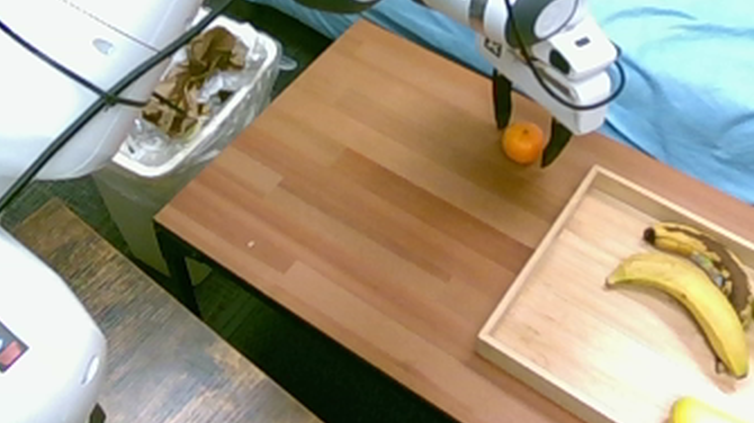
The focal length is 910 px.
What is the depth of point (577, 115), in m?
1.039
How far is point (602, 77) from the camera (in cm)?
102.2
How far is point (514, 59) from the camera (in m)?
1.111
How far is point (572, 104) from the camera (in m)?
1.041
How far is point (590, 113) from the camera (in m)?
1.032
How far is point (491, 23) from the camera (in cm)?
92.9
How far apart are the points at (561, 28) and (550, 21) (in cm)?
3.2
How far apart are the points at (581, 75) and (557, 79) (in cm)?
5.6
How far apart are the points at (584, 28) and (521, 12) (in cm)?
15.5
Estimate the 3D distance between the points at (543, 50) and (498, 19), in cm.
12.7
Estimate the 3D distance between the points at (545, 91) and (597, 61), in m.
0.090
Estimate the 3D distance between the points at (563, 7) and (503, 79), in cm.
24.1
